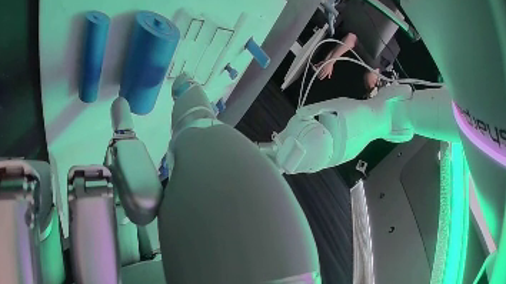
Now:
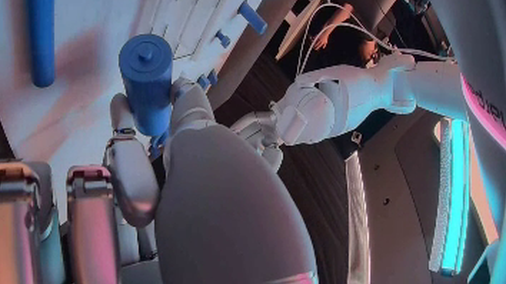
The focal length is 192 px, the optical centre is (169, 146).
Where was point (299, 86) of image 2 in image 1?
[300, 118]
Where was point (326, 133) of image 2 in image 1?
[325, 163]
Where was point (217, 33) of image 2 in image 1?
[226, 66]
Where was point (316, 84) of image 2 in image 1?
[316, 117]
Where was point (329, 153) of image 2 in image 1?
[334, 182]
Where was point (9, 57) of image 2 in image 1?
[62, 75]
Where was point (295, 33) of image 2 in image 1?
[299, 64]
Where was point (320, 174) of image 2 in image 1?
[325, 203]
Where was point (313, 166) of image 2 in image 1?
[318, 195]
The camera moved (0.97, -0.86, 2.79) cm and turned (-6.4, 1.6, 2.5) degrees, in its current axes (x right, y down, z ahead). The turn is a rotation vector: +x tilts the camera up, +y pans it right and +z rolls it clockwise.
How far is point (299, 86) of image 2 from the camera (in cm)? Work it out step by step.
Same point in image 1: (300, 118)
Lens distortion: too large to triangulate
Depth by eye: about 31.3 cm
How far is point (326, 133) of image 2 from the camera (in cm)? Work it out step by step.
Same point in image 1: (325, 163)
Lens distortion: too large to triangulate
Depth by eye: about 27.7 cm
